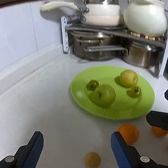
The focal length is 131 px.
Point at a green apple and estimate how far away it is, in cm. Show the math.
Position in the image: (103, 95)
Edges: (94, 104), (113, 88)
Apparent size = √((113 - 94)² + (104 - 88)²) = 25 px
Actual size ≈ 5.2 cm
Depth = focal length · actual size / apparent size = 131 · 5.2 / 25 = 27.2 cm
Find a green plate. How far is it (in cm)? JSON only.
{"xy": [140, 111], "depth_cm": 26.0}
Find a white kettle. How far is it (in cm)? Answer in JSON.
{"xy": [145, 16], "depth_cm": 28.5}
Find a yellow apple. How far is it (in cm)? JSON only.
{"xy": [129, 78], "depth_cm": 31.7}
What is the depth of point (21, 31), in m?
0.349
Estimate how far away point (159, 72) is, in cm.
35.8
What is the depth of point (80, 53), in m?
0.481
